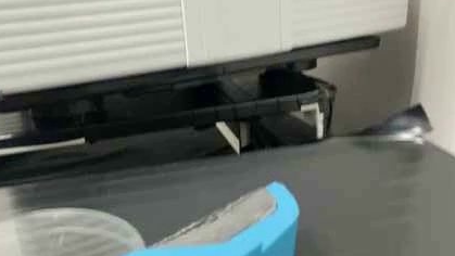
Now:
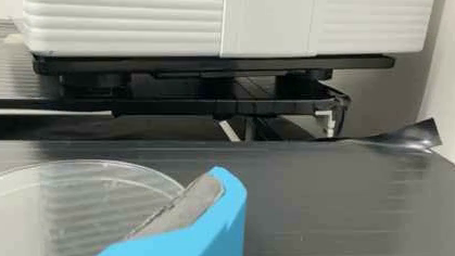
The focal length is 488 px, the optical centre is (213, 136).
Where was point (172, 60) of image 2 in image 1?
[136, 78]
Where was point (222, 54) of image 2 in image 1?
[189, 64]
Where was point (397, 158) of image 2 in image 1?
[389, 153]
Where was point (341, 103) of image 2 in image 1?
[327, 94]
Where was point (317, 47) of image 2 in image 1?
[291, 40]
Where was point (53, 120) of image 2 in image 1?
[29, 155]
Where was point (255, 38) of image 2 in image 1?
[222, 42]
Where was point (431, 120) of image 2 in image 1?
[420, 106]
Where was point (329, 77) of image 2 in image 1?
[313, 66]
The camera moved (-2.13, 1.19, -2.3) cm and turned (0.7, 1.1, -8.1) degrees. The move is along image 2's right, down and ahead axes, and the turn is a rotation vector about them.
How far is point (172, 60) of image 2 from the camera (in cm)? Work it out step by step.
In image 1: (136, 78)
Lens distortion: small
With the camera's turn undone = (136, 78) rotated by (-0.7, -1.1, 8.1) degrees = (135, 73)
Shift in x = 135 - 172 = -37 px
Pixels from centre = 135 - 213 = -78 px
Depth = (focal length * move right - pixels from centre * move ahead) / shift = (488 * (-2.13) - (-78) * (-2.3)) / (-37) = (-1039.44 - 179.4) / (-37) = -1218.84 / (-37) = 32.9 cm
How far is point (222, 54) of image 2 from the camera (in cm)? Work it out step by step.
In image 1: (189, 64)
Lens distortion: small
With the camera's turn undone = (189, 64) rotated by (-0.7, -1.1, 8.1) degrees = (190, 67)
Shift in x = 190 - 222 = -32 px
Pixels from centre = 190 - 213 = -23 px
Depth = (focal length * move right - pixels from centre * move ahead) / shift = (488 * (-2.13) - (-23) * (-2.3)) / (-32) = (-1039.44 - 52.9) / (-32) = -1092.34 / (-32) = 34.1 cm
